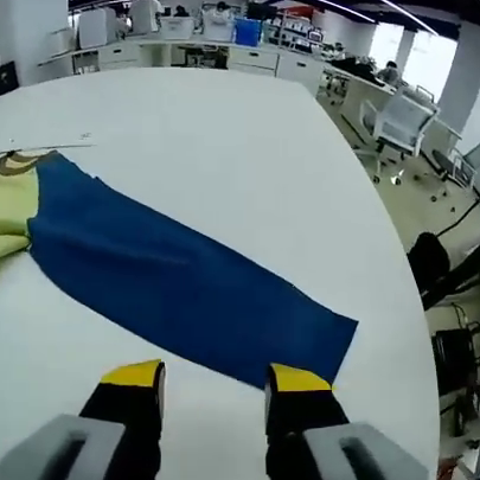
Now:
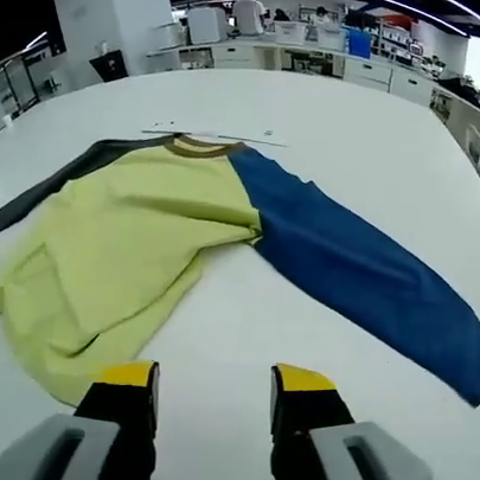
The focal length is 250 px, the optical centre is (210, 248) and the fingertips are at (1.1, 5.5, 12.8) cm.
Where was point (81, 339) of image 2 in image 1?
out of view
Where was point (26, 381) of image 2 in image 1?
out of view
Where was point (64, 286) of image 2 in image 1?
out of view
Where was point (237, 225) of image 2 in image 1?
[19, 235]
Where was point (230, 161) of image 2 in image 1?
[37, 173]
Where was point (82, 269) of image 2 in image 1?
out of view
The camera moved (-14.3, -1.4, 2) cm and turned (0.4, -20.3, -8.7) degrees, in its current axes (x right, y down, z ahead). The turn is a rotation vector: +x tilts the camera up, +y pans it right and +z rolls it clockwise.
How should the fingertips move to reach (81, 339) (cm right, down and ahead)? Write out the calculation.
In image 1: out of view, so can't triangulate
Depth by eye: about 19.1 cm
Right of the camera: about -11.6 cm
Down from the camera: about 8.1 cm
From the fingertips = (right, down, depth) - fingertips = (-11.6, 8.1, 19.1) - (1.1, 5.5, 12.8) = (-12.7, 2.6, 6.3) cm
Between the fingers? no
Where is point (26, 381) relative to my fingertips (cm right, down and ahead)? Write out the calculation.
In image 1: out of view, so can't triangulate
Depth by eye: about 17.2 cm
Right of the camera: about -18.4 cm
Down from the camera: about 13.2 cm
From the fingertips = (right, down, depth) - fingertips = (-18.4, 13.2, 17.2) - (1.1, 5.5, 12.8) = (-19.5, 7.7, 4.4) cm
Between the fingers? no
